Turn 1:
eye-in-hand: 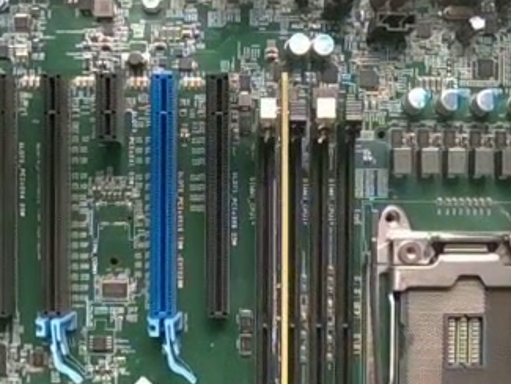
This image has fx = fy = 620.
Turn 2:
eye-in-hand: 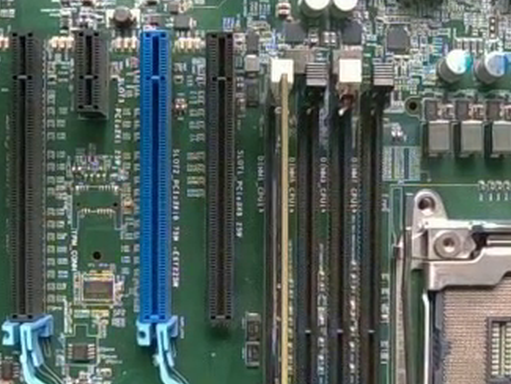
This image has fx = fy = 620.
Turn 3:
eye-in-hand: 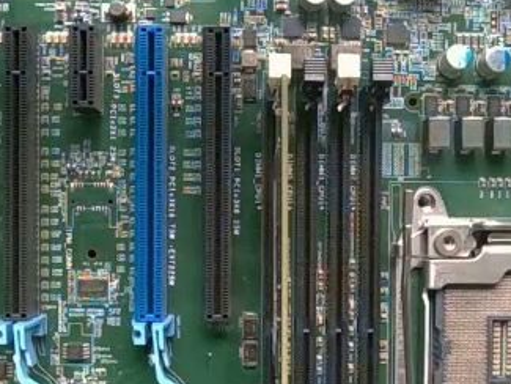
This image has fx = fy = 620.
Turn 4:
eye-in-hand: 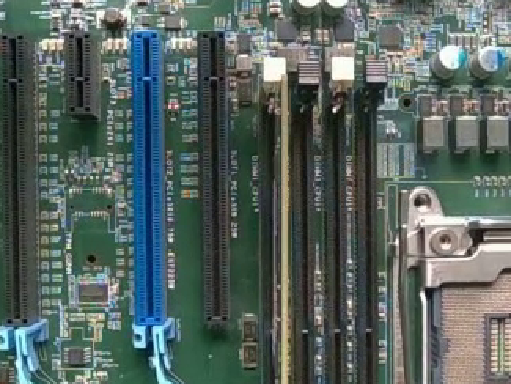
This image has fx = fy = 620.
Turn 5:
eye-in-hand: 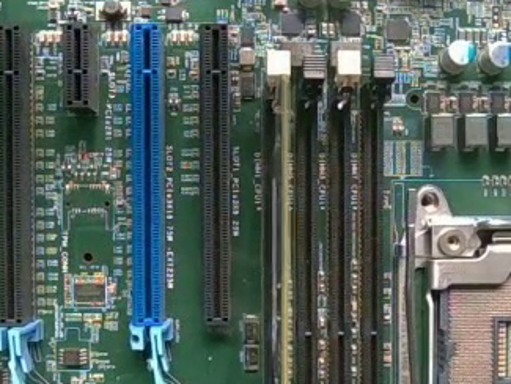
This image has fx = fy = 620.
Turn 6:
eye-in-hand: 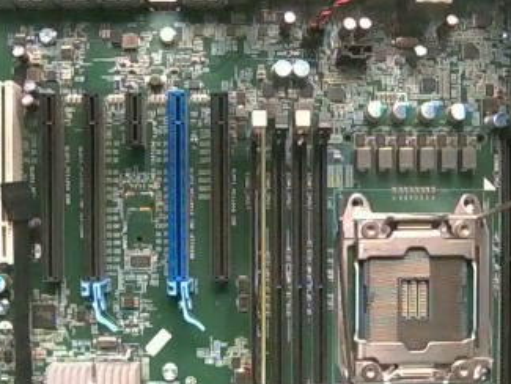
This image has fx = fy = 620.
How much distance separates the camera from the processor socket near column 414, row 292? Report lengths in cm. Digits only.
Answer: 30.7
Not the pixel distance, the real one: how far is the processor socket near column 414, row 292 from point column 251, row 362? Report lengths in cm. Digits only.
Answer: 8.8
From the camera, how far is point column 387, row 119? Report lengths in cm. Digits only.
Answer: 31.0
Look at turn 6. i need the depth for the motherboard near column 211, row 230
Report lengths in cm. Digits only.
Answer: 30.3
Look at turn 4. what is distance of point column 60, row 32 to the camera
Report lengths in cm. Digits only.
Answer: 19.9
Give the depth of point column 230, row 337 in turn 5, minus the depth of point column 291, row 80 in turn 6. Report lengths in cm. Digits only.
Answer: -11.6
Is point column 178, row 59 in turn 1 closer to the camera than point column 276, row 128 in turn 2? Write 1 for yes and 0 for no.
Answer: 0
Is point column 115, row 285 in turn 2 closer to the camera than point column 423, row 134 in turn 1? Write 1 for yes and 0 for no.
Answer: 1
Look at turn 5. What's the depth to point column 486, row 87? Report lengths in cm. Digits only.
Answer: 20.0
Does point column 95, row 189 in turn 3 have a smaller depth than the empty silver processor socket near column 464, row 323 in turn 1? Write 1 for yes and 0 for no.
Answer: 1
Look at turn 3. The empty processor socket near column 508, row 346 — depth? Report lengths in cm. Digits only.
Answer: 19.9
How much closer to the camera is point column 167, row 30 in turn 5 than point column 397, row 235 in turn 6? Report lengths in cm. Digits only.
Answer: 10.9
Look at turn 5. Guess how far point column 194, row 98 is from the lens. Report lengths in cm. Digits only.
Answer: 19.5
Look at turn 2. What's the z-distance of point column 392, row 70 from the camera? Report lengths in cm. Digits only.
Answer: 18.6
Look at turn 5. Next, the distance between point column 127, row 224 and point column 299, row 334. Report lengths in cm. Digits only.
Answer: 6.3
